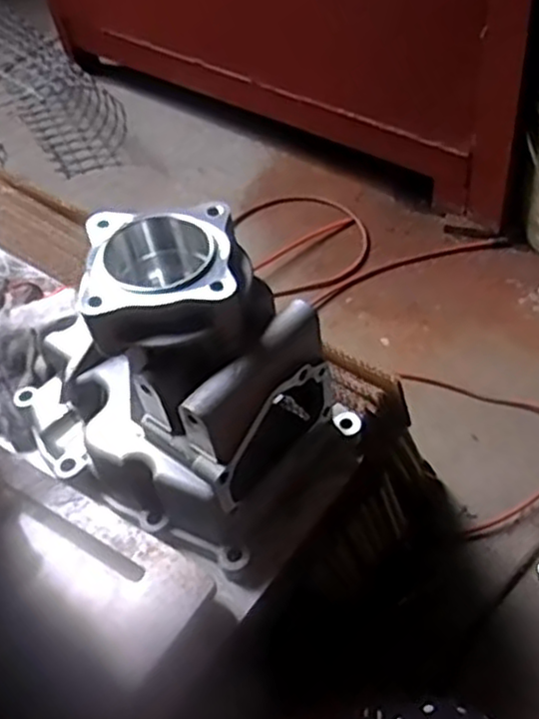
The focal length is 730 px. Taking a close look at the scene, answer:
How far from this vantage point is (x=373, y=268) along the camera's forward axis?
151.0cm

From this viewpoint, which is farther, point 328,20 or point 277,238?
point 277,238

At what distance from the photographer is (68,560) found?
1.683 ft

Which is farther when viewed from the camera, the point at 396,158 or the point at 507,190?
the point at 396,158

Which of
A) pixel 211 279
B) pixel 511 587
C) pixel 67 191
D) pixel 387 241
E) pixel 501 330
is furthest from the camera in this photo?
pixel 67 191

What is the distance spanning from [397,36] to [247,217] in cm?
46.9

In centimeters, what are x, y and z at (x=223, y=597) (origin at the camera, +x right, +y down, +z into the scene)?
(-3.0, 16.4, 51.5)

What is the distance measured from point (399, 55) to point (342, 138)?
27.1 cm

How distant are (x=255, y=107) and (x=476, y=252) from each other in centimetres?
64.2

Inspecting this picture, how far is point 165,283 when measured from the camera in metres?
0.48

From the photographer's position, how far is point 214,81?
1751 millimetres

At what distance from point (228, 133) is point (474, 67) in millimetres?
714

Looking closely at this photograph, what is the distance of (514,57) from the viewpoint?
118.7 cm

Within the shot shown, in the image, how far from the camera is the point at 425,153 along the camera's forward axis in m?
1.47

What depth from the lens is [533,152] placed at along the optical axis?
1300mm

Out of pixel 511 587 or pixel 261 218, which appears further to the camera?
pixel 261 218

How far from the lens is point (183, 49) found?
1750 mm

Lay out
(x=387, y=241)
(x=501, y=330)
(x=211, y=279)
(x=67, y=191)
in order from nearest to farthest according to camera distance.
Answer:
1. (x=211, y=279)
2. (x=501, y=330)
3. (x=387, y=241)
4. (x=67, y=191)

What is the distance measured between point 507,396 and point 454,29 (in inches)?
25.85

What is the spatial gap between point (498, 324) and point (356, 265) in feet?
1.06

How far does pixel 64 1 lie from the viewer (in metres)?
1.87

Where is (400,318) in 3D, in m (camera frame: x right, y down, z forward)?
(0.258, -0.081, 1.396)

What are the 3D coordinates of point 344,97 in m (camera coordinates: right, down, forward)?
(0.162, -0.550, 1.518)
